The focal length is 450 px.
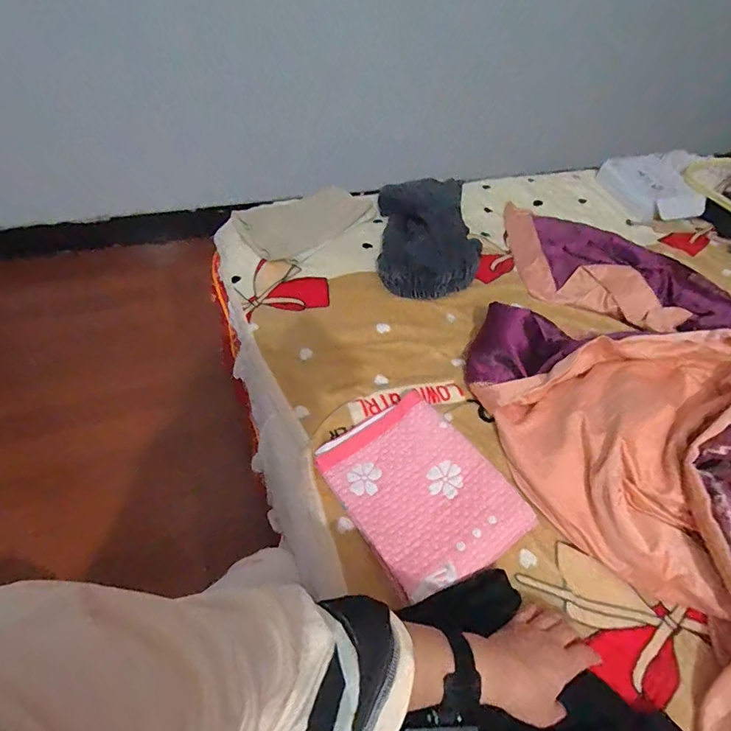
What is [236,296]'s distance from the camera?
2.993 ft

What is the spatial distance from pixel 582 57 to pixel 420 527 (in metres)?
2.497

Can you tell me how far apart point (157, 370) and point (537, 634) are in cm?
137.6

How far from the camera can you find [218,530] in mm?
1264

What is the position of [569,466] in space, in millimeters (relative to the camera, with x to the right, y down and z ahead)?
(273, 134, 605)

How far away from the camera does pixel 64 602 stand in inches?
8.50

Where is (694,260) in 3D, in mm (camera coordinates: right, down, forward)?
(779, -249, 1074)

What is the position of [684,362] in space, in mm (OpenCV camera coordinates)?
(463, -5, 658)

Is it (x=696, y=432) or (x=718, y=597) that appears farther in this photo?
(x=696, y=432)

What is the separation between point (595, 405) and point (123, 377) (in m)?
1.403

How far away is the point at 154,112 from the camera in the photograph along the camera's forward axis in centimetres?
109.1

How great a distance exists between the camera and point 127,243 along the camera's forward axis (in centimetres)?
175.5

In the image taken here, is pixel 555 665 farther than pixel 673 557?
No

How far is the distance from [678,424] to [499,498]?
25.1 centimetres

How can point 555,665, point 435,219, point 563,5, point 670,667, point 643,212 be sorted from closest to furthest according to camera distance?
point 555,665 → point 670,667 → point 435,219 → point 643,212 → point 563,5

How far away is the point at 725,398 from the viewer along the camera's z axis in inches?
23.10

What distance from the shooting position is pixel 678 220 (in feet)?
3.825

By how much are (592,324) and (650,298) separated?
0.112 meters

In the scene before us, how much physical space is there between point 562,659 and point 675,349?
0.432 meters

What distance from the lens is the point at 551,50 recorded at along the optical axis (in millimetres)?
2060

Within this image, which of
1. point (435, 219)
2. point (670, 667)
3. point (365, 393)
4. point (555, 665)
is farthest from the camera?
point (435, 219)

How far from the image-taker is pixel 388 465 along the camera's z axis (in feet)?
2.081

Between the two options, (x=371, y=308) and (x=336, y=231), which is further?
(x=336, y=231)
